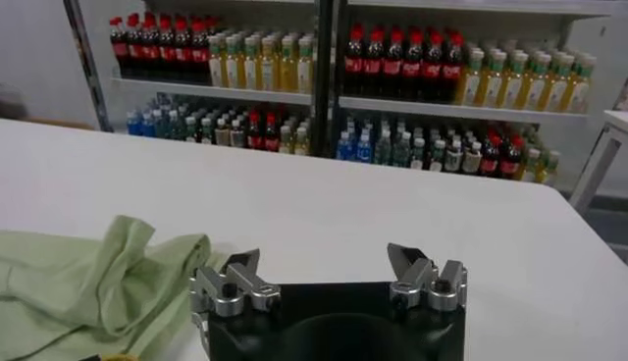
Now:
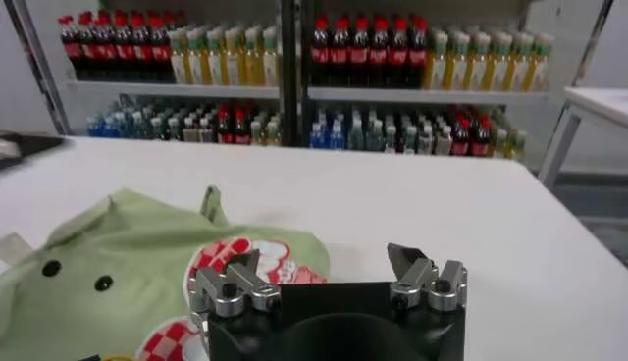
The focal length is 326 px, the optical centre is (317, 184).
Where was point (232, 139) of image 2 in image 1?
[261, 142]
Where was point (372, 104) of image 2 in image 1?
[401, 115]
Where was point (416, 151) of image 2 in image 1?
[443, 165]
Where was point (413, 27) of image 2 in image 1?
[448, 42]
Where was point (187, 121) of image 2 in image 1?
[220, 121]
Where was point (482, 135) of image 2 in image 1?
[513, 153]
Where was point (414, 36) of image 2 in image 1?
[449, 51]
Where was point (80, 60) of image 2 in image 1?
[126, 59]
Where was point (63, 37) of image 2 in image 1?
[112, 37]
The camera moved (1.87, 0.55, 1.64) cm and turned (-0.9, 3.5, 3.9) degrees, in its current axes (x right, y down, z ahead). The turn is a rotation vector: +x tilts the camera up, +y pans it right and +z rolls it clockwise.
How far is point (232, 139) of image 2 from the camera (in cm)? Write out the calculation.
In image 1: (261, 142)
Lens distortion: small
With the camera's turn undone = (261, 142) rotated by (0.9, -3.5, -3.9) degrees = (237, 141)
Parallax in x = 237 − 232 = 5 px, too small to triangulate
Depth ≈ 136.1 cm
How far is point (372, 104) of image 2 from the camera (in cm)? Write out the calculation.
In image 1: (401, 115)
Lens distortion: small
With the camera's turn undone = (401, 115) rotated by (0.9, -3.5, -3.9) degrees = (375, 106)
Parallax in x = 375 − 372 = 3 px, too small to triangulate
Depth ≈ 145.7 cm
